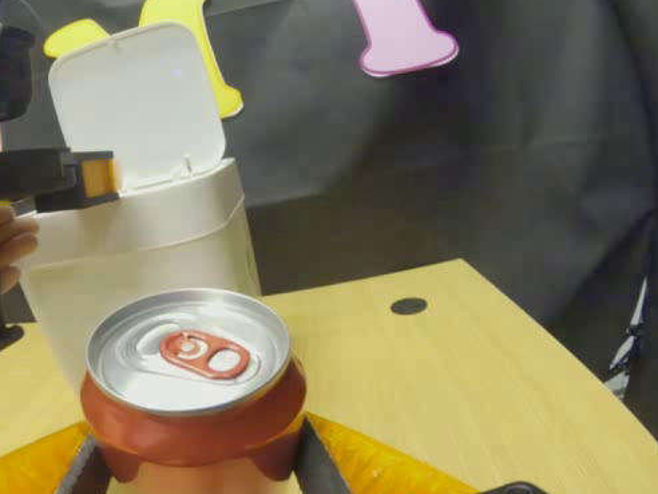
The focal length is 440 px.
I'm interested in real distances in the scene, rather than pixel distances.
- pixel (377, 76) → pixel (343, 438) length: 62.7 centimetres
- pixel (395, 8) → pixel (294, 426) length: 68.8 centimetres
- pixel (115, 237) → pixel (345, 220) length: 47.0 centimetres
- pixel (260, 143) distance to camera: 67.3 centimetres
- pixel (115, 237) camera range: 28.0 centimetres
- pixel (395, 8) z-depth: 58.6 centimetres
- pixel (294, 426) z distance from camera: 11.3 centimetres
